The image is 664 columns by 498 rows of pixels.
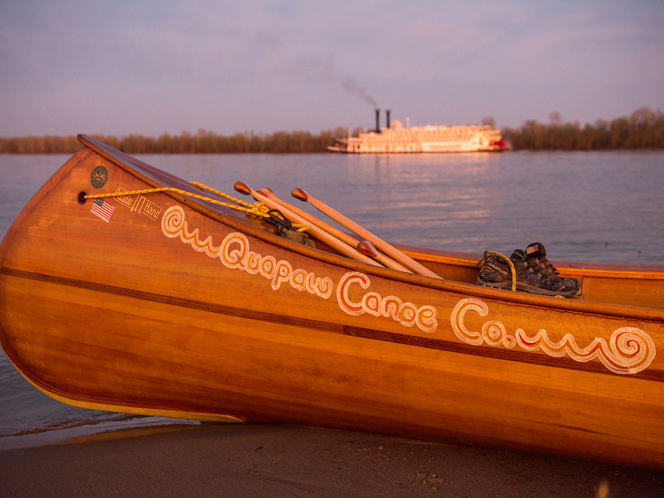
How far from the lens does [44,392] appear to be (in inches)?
105

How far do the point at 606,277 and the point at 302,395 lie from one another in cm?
204

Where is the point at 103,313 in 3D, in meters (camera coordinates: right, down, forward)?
(-1.15, 0.32, 2.41)

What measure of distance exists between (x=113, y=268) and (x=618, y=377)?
91.0 inches

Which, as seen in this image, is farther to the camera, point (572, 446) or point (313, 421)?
point (313, 421)

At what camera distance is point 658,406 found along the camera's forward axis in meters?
1.89

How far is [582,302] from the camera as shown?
1.89 metres

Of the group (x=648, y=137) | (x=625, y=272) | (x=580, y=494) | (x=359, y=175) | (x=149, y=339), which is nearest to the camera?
(x=580, y=494)

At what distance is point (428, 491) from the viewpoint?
2.02 m

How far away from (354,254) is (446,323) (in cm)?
76

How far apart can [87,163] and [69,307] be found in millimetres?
755

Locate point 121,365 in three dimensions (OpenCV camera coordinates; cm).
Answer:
(-109, 60, 249)

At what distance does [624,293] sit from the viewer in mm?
3005

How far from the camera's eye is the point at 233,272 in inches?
90.5

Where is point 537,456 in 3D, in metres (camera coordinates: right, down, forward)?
(0.98, 1.00, 2.31)

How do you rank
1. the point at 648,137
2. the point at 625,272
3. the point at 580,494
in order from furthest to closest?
the point at 648,137
the point at 625,272
the point at 580,494

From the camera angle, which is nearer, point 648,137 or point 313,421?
point 313,421

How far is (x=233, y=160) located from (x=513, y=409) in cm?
4979

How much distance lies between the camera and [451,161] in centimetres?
4838

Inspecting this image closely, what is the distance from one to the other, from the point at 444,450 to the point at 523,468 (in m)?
0.36

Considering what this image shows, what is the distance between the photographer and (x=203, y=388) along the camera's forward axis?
245 centimetres

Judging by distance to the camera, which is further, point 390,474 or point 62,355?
point 62,355

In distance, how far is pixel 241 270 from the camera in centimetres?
229
